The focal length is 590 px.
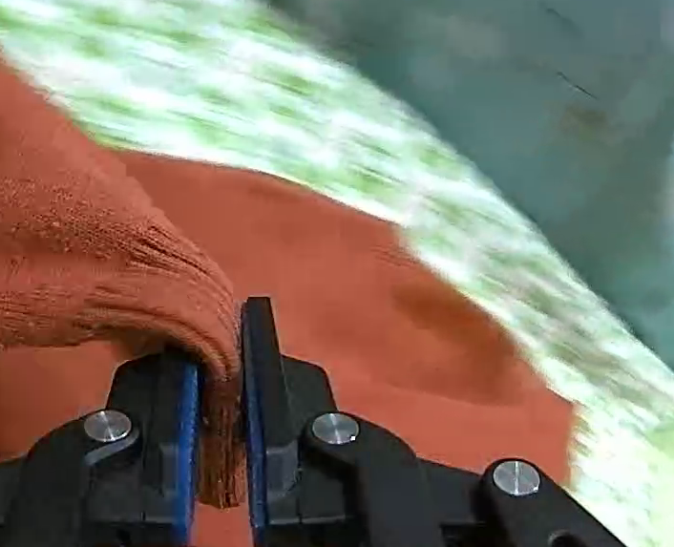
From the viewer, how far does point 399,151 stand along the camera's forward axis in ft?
1.46

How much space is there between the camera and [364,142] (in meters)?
0.42

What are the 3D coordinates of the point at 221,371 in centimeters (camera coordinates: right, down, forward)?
(-1.9, 1.7, 9.8)

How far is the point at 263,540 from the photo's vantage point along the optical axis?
0.07 m

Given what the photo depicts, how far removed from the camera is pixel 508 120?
44.2cm

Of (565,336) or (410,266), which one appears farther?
(565,336)

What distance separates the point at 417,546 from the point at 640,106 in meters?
0.46

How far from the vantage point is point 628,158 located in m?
0.48

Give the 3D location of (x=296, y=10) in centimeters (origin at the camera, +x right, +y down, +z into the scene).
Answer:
(-2.6, -19.1, 39.9)

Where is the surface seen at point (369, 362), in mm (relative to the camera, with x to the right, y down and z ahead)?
(22, 58, 382)

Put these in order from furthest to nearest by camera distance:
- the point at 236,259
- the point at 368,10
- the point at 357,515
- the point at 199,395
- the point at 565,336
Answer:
the point at 565,336
the point at 368,10
the point at 236,259
the point at 199,395
the point at 357,515

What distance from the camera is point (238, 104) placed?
36.5 centimetres

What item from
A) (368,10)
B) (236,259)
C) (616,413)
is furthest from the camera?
(616,413)

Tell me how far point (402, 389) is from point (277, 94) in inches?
8.59

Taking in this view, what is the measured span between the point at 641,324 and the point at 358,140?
0.48 metres

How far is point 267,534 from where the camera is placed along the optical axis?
72mm

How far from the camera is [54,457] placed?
70mm

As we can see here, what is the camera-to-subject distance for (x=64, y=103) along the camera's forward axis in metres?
0.29

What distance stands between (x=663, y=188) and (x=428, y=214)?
259 millimetres

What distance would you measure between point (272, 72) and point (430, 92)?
0.419ft

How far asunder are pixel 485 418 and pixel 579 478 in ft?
0.86

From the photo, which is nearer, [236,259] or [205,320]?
[205,320]

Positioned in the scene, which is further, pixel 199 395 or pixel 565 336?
pixel 565 336
